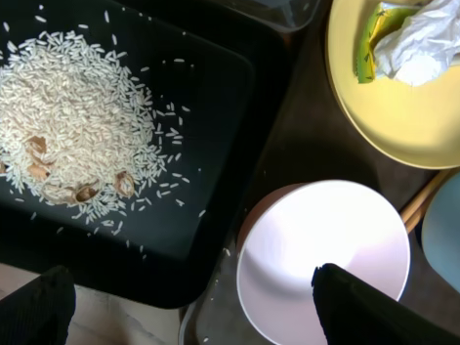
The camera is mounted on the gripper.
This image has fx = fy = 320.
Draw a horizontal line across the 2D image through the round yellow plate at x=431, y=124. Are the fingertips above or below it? The fingertips appear below the round yellow plate at x=431, y=124 in the 2D image.
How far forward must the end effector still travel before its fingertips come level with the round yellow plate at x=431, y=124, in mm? Close to 167 millimetres.
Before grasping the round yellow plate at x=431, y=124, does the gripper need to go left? No
